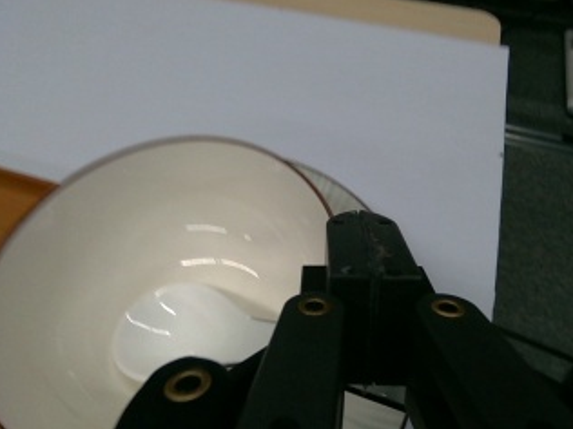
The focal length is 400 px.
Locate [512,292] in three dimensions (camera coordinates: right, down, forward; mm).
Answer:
(553, 191, 919)

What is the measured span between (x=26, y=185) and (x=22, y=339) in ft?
0.461

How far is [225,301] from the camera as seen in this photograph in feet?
0.613

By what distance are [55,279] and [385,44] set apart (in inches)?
11.58

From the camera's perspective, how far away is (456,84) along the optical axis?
291 mm

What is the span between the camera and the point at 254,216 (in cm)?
17.2

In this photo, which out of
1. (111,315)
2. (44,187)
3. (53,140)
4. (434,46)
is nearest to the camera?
(111,315)

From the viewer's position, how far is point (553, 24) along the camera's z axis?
1.586 metres

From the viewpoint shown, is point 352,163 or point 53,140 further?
point 53,140

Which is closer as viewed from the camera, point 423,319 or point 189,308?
point 423,319

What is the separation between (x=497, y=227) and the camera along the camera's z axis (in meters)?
0.217

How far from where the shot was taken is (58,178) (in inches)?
10.09

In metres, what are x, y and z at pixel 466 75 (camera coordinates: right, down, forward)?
(0.141, -0.109, 0.296)

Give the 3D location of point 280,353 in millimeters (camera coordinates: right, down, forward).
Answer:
(-1, 21, 61)

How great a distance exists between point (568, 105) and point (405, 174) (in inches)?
54.45

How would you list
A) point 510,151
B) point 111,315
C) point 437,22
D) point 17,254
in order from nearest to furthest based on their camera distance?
1. point 17,254
2. point 111,315
3. point 437,22
4. point 510,151

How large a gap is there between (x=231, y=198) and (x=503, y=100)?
0.742ft

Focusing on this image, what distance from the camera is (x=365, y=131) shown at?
0.876 ft

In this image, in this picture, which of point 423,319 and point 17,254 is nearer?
point 423,319

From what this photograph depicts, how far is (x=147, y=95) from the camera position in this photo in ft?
0.984

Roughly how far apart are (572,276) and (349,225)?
108.5 centimetres

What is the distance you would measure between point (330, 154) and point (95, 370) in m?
0.173

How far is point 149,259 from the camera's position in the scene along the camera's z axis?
0.590 ft
